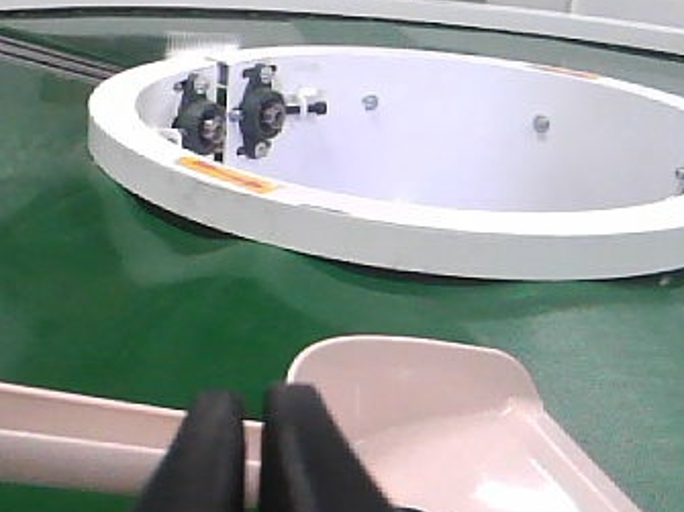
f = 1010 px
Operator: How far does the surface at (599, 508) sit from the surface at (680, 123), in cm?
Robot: 67 cm
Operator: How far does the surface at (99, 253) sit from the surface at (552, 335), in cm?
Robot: 28 cm
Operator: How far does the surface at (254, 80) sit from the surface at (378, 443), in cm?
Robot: 70 cm
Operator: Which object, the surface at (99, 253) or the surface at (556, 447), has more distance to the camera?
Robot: The surface at (99, 253)
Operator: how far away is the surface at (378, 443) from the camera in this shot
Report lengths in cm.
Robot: 45 cm
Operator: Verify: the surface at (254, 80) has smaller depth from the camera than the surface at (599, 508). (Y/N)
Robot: N
